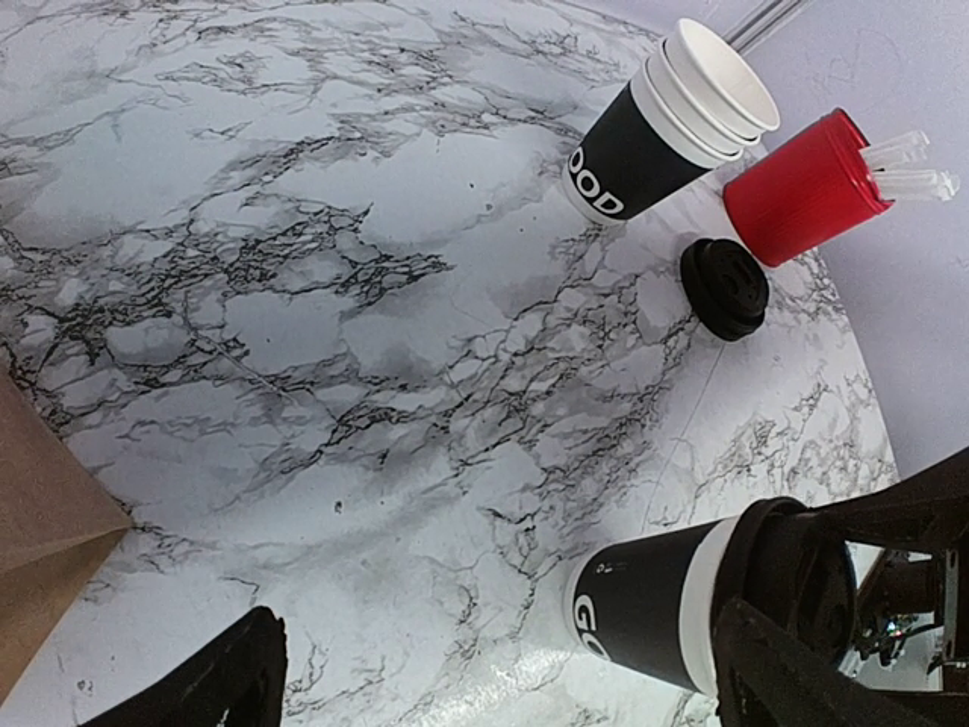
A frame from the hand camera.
Operator: If the round black lid is ranked as more distant from the camera than the top cup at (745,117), is that ranking wrong or correct?
Robot: Correct
Operator: Which vertical edge of the frame is the closest one to the round black lid, right or left?
Robot: Right
